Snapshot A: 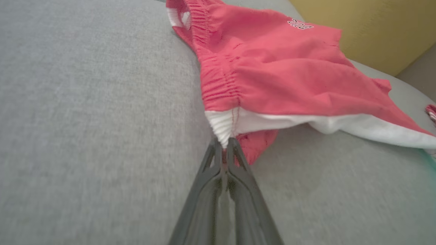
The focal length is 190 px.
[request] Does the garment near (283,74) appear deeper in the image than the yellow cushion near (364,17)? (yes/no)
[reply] No
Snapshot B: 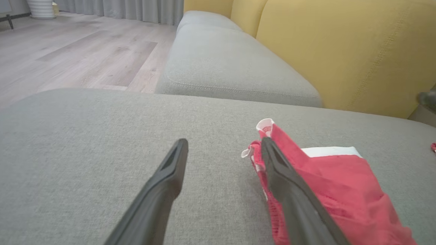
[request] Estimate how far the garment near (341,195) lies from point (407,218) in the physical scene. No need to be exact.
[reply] 16 cm
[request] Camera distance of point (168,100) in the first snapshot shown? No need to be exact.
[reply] 13 cm
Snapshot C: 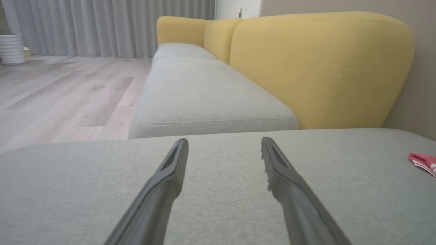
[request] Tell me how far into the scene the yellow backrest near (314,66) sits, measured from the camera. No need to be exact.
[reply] 63 cm
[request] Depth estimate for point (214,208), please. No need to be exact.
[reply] 23 cm
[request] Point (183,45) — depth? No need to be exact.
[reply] 234 cm
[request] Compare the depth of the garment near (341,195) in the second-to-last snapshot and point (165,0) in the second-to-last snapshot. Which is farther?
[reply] Point (165,0) in the second-to-last snapshot
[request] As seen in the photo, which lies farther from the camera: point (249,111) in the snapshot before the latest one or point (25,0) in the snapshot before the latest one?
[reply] Point (25,0) in the snapshot before the latest one
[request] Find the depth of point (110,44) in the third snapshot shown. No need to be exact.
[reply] 320 cm
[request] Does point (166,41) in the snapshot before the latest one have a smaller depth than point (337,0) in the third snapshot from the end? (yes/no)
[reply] No
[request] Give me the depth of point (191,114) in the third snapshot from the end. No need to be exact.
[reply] 13 cm
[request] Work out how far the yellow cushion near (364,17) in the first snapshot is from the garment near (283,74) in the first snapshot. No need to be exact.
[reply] 53 cm
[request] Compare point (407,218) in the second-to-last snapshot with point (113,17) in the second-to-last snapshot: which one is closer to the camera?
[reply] Point (407,218) in the second-to-last snapshot
